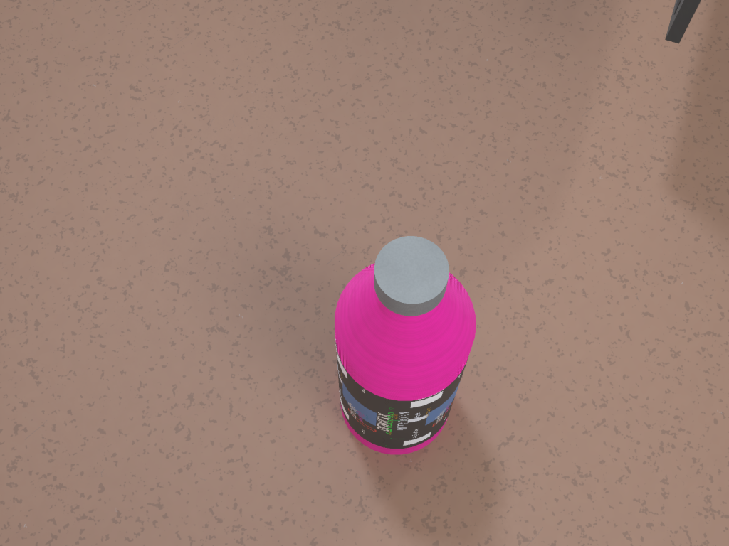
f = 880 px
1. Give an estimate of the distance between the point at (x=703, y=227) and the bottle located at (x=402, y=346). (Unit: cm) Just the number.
28.9
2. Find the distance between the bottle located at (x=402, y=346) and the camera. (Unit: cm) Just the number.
37.3
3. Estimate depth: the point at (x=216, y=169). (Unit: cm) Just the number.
58.5
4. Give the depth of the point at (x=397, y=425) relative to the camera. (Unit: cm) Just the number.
44.5
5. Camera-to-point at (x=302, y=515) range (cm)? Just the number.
49.2
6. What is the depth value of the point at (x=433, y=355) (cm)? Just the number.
37.9
